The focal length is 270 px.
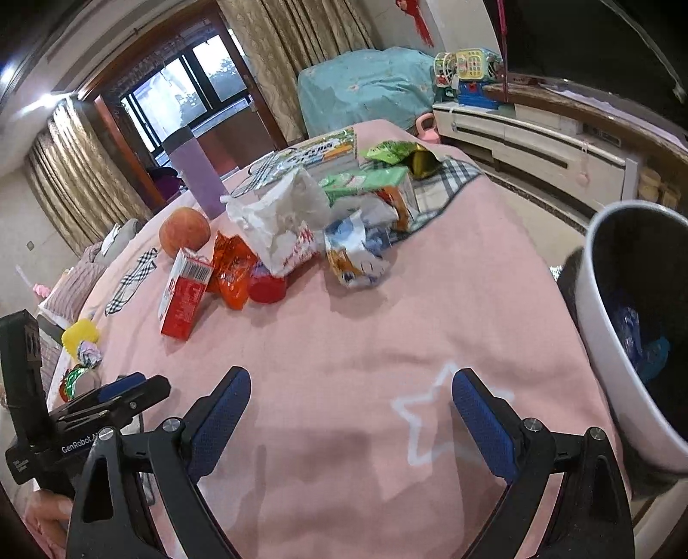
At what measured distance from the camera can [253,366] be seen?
0.177m

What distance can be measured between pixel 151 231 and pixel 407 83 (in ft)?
6.137

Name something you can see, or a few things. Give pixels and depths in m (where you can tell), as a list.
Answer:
- orange snack packet (232,271): 0.243 m
- white bin (602,301)
- crumpled white plastic bag (279,219): 0.185 m

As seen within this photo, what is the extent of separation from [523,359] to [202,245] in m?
0.439

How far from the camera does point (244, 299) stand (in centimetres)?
23.0

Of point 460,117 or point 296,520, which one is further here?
point 460,117

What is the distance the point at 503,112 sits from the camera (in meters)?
0.841

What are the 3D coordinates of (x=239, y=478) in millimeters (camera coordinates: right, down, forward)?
(-66, 109, 120)

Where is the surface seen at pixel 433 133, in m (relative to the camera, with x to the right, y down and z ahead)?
(0.509, -0.987, 1.343)

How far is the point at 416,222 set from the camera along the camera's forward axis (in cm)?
21.7

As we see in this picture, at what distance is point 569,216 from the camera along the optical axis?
0.733 meters

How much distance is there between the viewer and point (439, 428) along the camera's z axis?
10.8 centimetres

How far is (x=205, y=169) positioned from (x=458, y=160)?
0.422 metres

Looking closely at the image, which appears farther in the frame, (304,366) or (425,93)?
(425,93)

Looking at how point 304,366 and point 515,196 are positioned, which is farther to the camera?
point 515,196

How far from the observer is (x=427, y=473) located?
0.314 ft

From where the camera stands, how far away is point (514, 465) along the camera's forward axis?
2.10 inches

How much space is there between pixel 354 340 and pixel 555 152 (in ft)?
3.555
